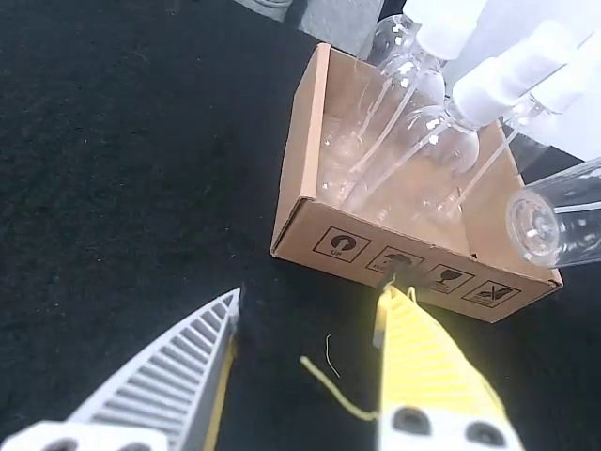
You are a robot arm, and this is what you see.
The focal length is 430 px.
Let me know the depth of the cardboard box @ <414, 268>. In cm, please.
About 22.5 cm
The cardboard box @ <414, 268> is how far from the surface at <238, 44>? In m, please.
About 0.231 m
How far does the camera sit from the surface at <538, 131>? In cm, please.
About 24.9 cm
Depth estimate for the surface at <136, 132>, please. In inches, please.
About 9.9 in
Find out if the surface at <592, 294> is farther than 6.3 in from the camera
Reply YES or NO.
YES
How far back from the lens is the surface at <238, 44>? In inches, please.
About 13.5 in
